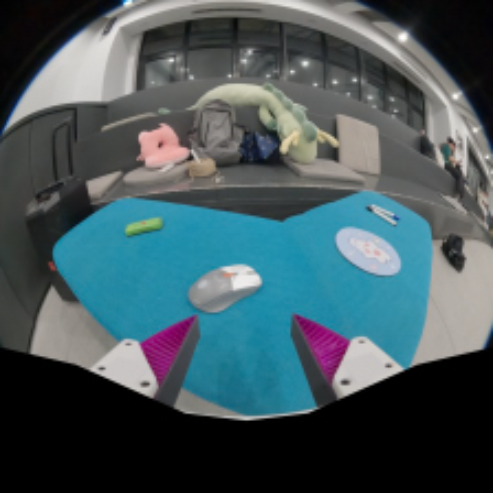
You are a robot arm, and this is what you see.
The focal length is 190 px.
- If a person described the mouse as being to the left of the round white disc here, did they get it right?
Options: yes | no
- yes
- If the arm must stay on the far side of the mouse from the round white disc, which side of the mouse should it be on, left or right?
Options: left | right
- left
